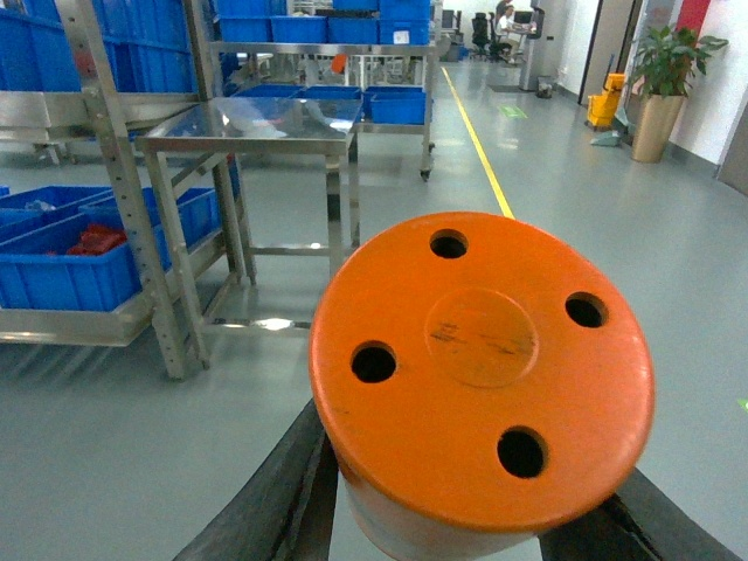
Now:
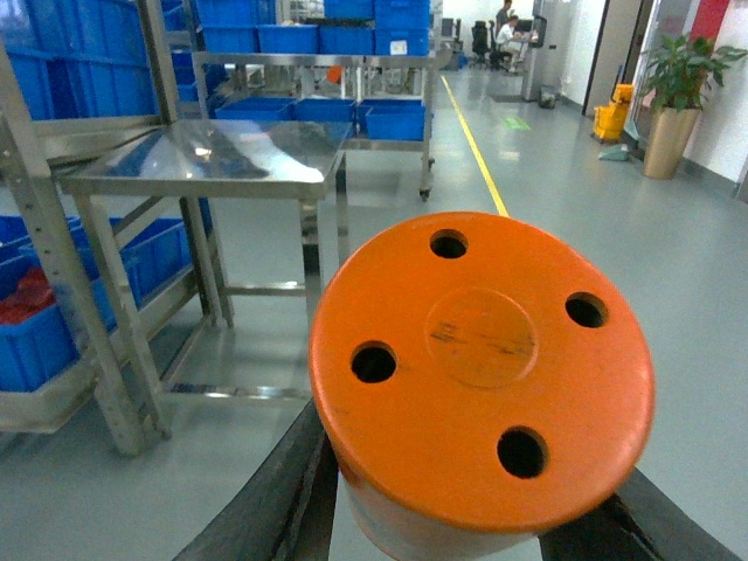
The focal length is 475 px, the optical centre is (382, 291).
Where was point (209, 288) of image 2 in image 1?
[236, 248]
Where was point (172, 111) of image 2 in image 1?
[208, 90]
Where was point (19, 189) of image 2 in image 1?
[106, 145]
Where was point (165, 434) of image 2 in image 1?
[205, 364]
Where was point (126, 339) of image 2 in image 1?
[177, 278]
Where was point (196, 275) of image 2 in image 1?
[225, 237]
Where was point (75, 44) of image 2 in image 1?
[136, 31]
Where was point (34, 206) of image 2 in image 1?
[116, 159]
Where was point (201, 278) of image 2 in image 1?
[229, 240]
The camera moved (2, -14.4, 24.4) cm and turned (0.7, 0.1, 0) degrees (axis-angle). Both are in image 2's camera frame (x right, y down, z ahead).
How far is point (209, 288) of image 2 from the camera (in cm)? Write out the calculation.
Match in image 1: (236, 248)
Lens distortion: small
Without the rotation = (236, 248) rotated by (-0.7, -0.1, 0) degrees = (235, 254)
Shift in y = 254 − 288 = -34 px
Pixels from centre = 254 − 291 = -37 px
Depth = (focal length × move down − pixels from centre × move ahead) ÷ shift = (475 × (-14.4) − (-37) × 24.4) ÷ (-34) = (-6840 − (-902.8)) ÷ (-34) = -5937.2 ÷ (-34) = 174.6 cm
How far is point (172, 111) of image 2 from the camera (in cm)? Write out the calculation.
Match in image 1: (208, 90)
Lens distortion: small
Without the rotation = (208, 90) rotated by (-0.7, -0.1, 0) degrees = (208, 97)
Shift in x = 208 − 172 = 36 px
Pixels from centre = 208 − 382 = -174 px
Depth = (focal length × move right − pixels from centre × move ahead) ÷ shift = (475 × 2 − (-174) × 24.4) ÷ 36 = (950 − (-4245.6)) ÷ 36 = 5195.6 ÷ 36 = 144.3 cm
